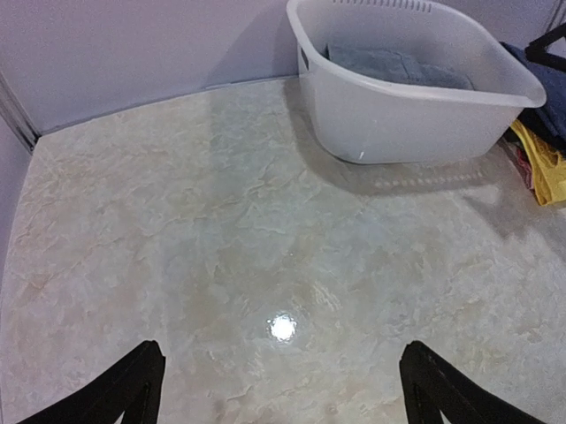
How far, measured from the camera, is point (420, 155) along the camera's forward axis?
35.8cm

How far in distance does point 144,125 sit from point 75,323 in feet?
0.989

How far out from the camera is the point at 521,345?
252 mm

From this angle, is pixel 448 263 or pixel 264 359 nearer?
pixel 264 359

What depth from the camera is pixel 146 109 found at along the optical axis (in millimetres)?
444

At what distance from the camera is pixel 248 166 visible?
0.381m

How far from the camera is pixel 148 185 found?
364mm

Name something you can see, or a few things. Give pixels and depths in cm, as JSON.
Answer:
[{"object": "basin", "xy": [416, 116], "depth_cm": 27.8}]

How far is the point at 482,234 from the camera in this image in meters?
0.331

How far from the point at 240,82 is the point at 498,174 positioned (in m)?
0.457

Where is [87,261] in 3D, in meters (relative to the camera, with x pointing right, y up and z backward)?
(-0.232, -0.064, -0.306)

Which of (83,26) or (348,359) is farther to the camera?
(83,26)

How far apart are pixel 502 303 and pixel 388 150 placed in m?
0.237

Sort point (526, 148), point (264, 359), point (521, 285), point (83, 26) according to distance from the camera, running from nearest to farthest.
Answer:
point (264, 359)
point (521, 285)
point (83, 26)
point (526, 148)

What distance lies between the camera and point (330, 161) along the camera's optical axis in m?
0.387

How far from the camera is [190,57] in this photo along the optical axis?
17.06 inches

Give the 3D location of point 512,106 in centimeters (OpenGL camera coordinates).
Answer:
(25.3, 11.1, -24.9)

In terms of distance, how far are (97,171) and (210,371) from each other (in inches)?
12.27
